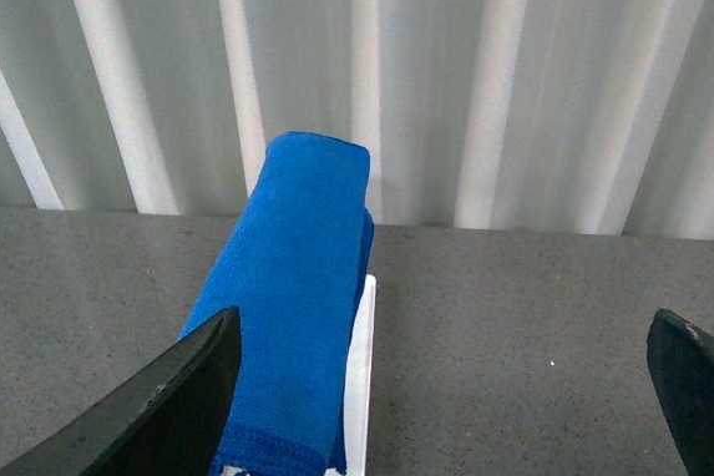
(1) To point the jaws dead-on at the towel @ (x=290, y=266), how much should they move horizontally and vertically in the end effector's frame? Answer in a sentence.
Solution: It's 8 centimetres to the left and 12 centimetres down.
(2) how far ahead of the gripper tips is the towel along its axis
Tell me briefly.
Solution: About 20 centimetres.
